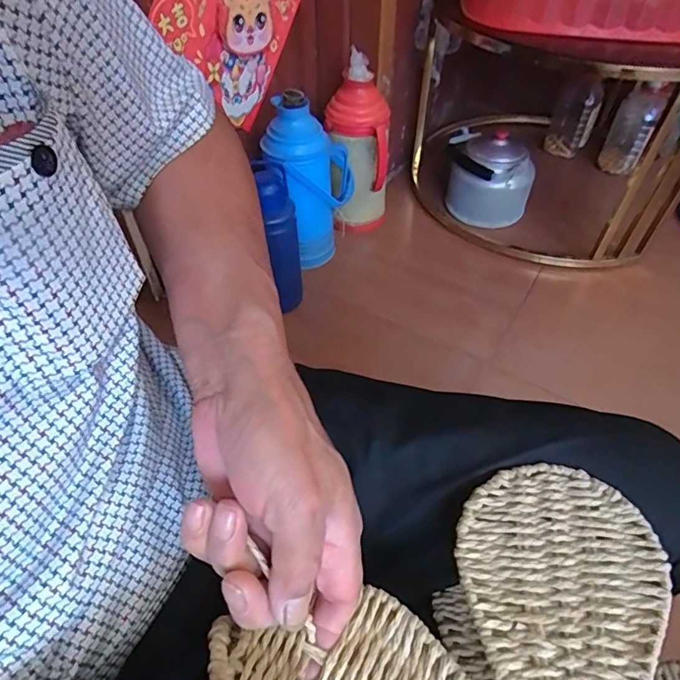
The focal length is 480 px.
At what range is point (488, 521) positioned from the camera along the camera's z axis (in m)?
0.303

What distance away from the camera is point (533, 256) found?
119.8 cm

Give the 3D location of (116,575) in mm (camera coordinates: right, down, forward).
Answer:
(-120, 126, 259)

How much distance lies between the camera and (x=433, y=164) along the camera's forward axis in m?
1.472

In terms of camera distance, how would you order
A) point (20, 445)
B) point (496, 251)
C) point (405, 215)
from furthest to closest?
point (405, 215) > point (496, 251) > point (20, 445)

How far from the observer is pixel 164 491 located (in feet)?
0.976

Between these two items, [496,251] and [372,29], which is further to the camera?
[496,251]

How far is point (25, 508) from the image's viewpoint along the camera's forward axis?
0.226 meters

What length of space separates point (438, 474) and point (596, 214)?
1.236 meters

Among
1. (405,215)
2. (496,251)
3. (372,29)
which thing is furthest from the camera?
(405,215)

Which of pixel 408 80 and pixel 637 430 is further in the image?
pixel 408 80

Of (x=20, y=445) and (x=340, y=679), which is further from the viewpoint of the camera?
(x=340, y=679)

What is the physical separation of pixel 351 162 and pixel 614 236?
717 millimetres

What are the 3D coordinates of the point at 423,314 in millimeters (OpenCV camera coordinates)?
(187, -58, 1083)

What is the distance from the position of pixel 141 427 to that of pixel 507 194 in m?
1.170

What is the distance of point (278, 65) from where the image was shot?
1068 mm

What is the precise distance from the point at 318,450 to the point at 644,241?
128.8 centimetres

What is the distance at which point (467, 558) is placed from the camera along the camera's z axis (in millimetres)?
289

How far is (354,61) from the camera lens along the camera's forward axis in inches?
40.04

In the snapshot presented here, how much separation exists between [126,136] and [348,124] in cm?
88.4

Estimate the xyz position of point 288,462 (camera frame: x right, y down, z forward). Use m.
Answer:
(-0.024, 0.057, 0.223)

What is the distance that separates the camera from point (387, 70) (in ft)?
3.681

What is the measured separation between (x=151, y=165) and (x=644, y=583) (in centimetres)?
39.4
